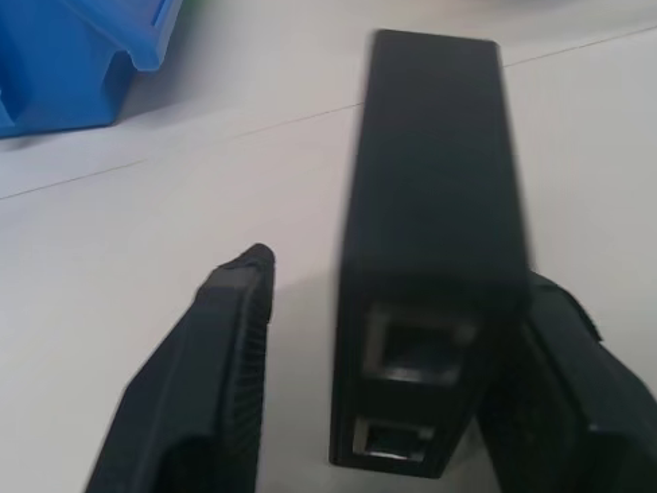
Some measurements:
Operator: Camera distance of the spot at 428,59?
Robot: Approximately 0.083 metres.
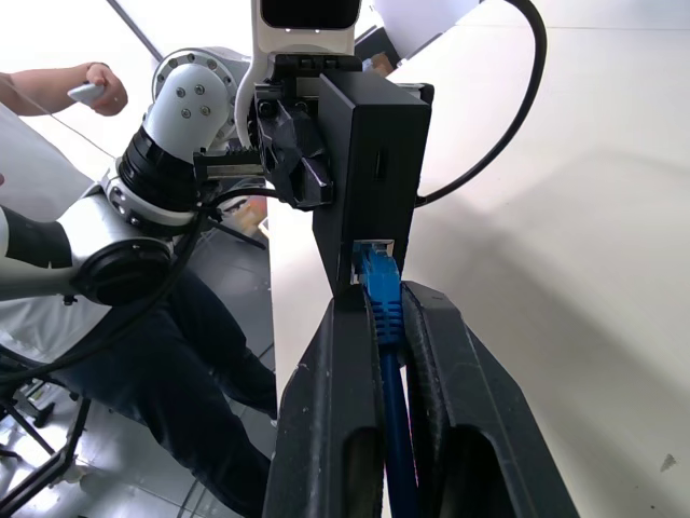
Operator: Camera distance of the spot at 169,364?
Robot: Approximately 0.770 metres.
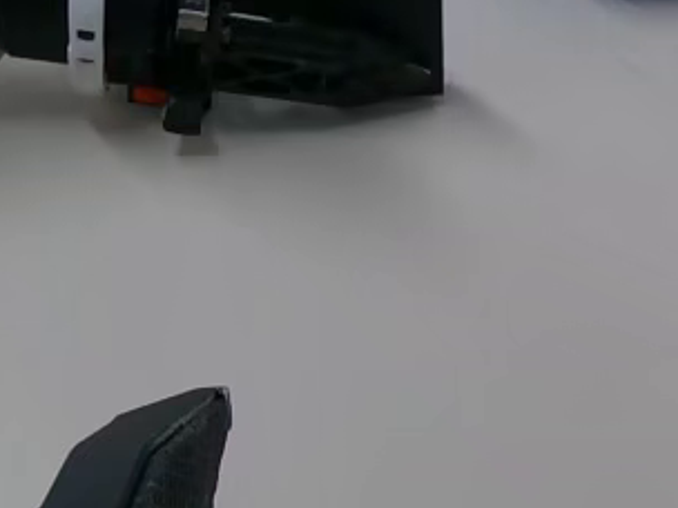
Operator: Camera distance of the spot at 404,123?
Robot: Approximately 0.318 metres.
